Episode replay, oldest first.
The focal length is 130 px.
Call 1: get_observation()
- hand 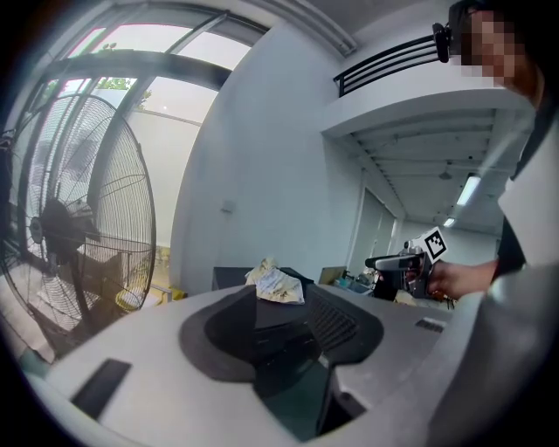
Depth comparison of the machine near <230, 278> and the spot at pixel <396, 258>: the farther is the machine near <230, 278>.
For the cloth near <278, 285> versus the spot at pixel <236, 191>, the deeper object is the spot at pixel <236, 191>.
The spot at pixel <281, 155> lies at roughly 1163mm from the camera.
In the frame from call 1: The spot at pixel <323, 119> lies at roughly 1369mm from the camera.
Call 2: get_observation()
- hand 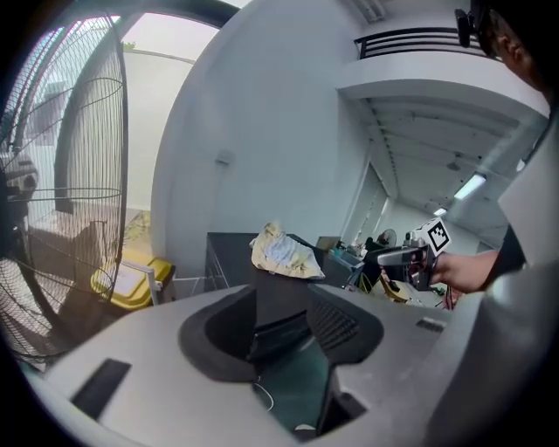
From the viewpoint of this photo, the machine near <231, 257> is 462mm away.
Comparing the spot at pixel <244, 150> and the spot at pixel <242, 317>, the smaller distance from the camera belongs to the spot at pixel <242, 317>.
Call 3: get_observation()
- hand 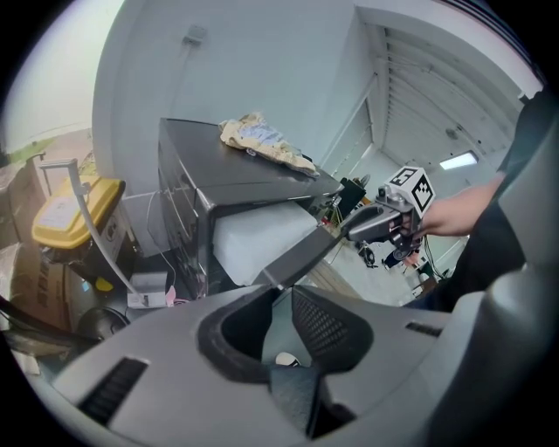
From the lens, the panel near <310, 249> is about 150mm away.
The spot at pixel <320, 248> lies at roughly 152mm from the camera.
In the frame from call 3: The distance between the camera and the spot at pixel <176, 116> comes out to 437mm.
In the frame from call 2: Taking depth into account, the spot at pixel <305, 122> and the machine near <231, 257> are 1141mm apart.
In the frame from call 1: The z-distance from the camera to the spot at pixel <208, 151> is 843mm.
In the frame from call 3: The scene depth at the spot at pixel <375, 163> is 4271mm.
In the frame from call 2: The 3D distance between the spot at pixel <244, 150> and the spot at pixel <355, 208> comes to 2609mm.
